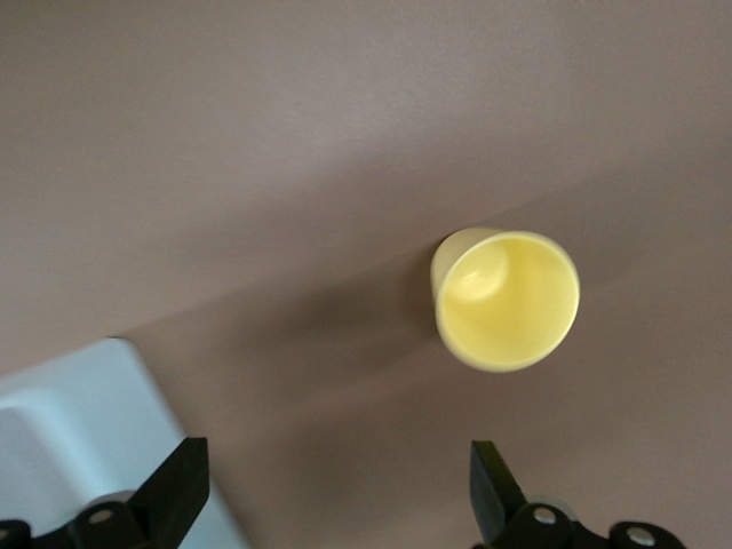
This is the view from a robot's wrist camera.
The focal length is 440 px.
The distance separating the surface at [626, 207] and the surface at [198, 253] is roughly 12.0 inches.
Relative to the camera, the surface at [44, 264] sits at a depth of 12.2 inches.
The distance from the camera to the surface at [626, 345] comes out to 13.7 inches.
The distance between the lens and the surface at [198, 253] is 12.3 inches.
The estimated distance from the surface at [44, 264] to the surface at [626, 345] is 17.3 inches.
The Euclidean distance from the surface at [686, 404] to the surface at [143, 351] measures 17.3 inches.
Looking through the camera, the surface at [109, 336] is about 12.9 inches away.
